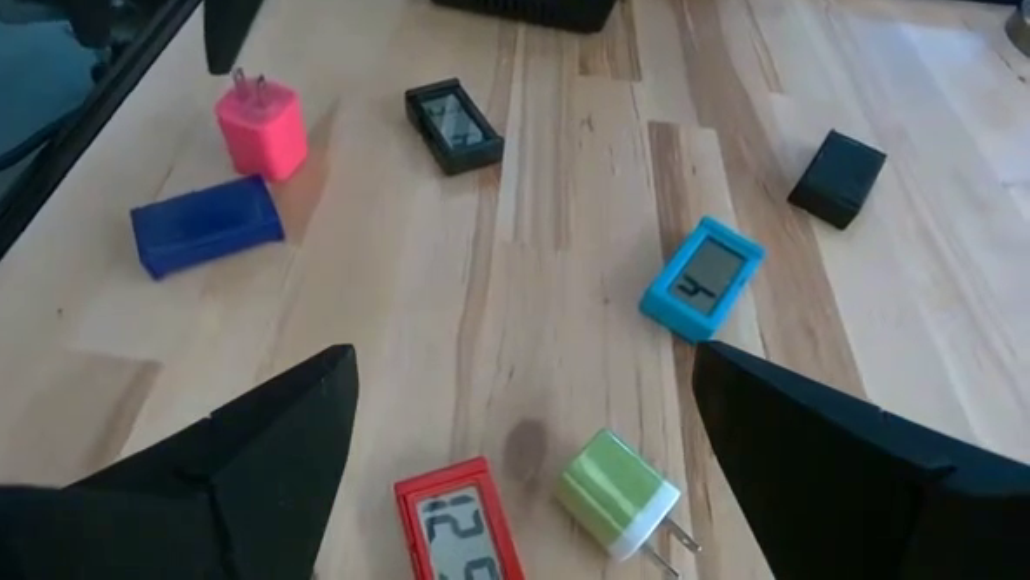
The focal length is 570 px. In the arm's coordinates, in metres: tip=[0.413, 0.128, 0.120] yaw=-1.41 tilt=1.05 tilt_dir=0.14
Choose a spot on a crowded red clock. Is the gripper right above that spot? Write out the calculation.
Crowded red clock: pixel (465, 523)
Spot straight below the gripper: (506, 527)
Error right in the image ~ -0.014 m
Error up in the image ~ 0.001 m
Image right, in the arm's axes = (cos(yaw), sin(yaw)) = (cos(-1.41), sin(-1.41)) = (0.160, -0.987)
Image up, in the arm's axes = (-sin(yaw), cos(yaw)) = (0.987, 0.160)
Move = error right * image right + error up * image up = -0.014 * (0.160, -0.987) + 0.001 * (0.987, 0.160) = (-0.001, 0.014) m
New position = tip + move = (0.413, 0.128) + (-0.001, 0.014) = (0.412, 0.142) m
Length of the move = sqrt((-0.001)**2 + 0.014**2) = 0.014 m
Lined up (within 0.02 m)? 0.014 < 0.02, so yes
